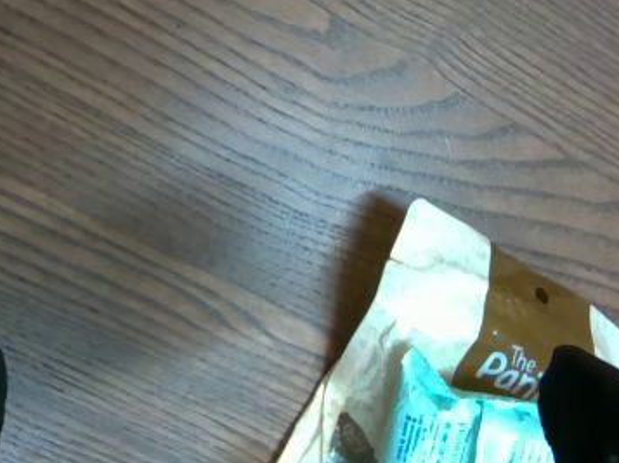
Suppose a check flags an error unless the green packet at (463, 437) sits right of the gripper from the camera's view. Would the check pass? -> yes
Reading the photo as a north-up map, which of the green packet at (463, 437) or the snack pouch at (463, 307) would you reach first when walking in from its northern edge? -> the snack pouch
